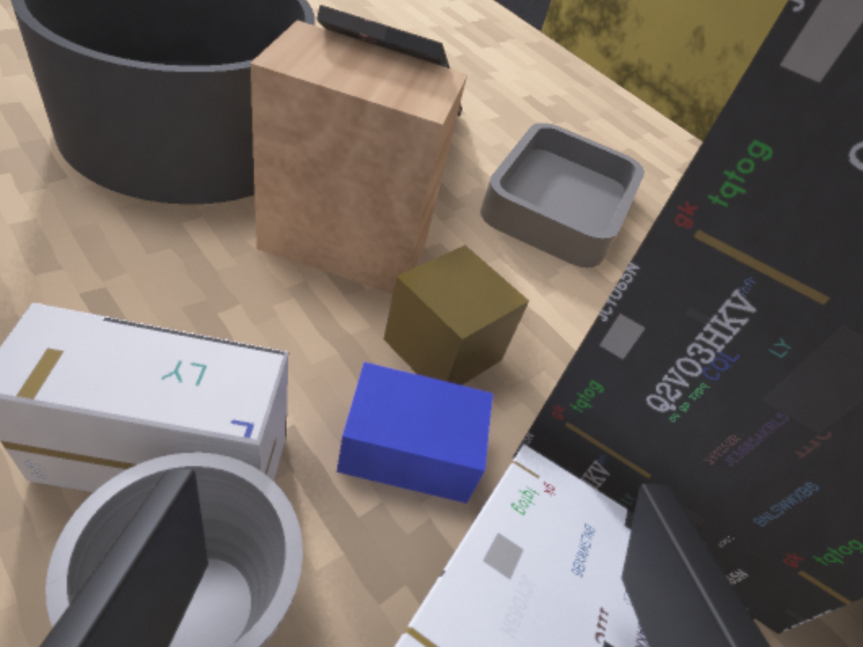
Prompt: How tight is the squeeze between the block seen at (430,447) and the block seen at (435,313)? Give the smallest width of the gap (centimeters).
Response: 0.9 cm

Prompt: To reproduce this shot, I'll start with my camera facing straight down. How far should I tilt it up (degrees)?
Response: 44 degrees

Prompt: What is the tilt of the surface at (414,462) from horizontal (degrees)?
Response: 89 degrees

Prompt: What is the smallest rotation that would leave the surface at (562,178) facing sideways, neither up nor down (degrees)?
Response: 90 degrees

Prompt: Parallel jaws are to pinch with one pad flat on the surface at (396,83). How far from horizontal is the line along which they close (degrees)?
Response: 90 degrees

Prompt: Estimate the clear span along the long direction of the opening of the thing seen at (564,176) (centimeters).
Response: 6.7 cm

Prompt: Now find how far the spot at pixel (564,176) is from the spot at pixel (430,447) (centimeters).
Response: 18.5 cm

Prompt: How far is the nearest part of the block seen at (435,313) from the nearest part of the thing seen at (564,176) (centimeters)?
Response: 5.7 cm

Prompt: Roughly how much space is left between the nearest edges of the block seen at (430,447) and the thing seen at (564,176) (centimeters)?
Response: 10.1 cm

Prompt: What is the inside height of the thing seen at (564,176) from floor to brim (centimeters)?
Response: 1.2 cm

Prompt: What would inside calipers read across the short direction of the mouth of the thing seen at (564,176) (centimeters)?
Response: 5.1 cm

